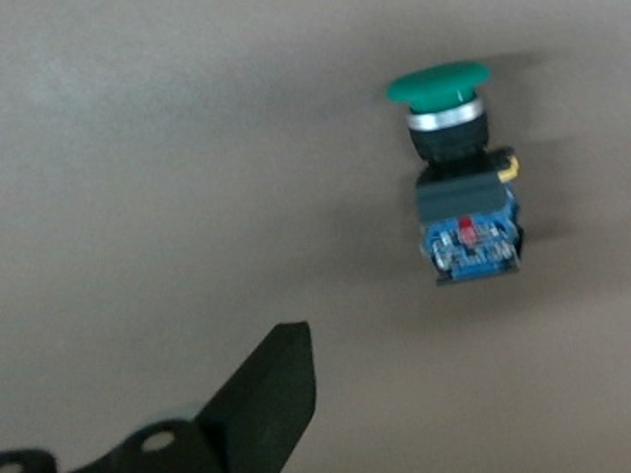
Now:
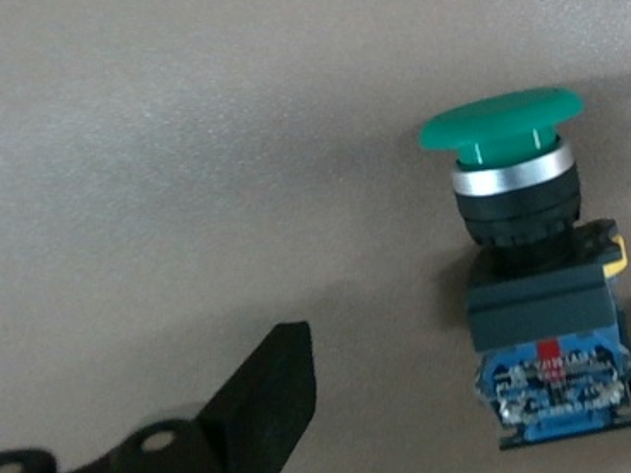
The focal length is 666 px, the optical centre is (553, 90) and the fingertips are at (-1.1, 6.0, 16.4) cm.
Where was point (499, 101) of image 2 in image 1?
[437, 70]
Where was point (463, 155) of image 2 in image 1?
[414, 105]
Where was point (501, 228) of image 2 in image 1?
[436, 150]
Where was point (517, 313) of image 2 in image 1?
[447, 201]
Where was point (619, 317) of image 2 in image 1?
[512, 205]
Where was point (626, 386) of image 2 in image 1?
[514, 247]
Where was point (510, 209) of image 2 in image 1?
[442, 139]
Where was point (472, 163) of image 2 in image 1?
[419, 110]
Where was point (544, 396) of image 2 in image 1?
[463, 252]
